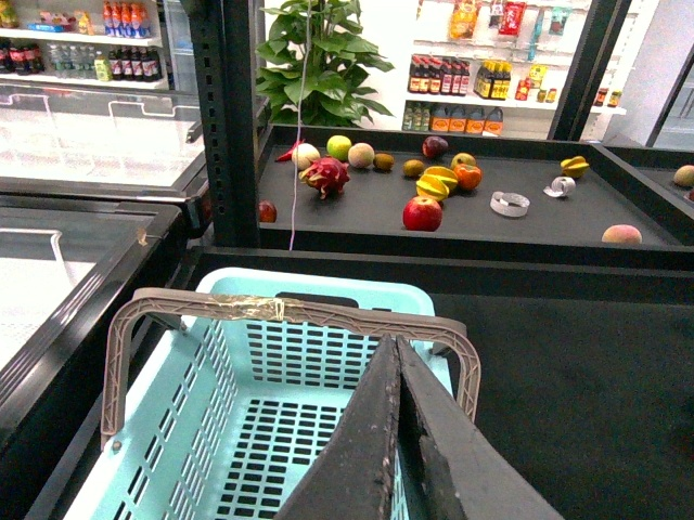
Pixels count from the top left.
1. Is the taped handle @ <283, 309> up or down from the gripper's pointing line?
down
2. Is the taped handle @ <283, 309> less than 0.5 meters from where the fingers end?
yes
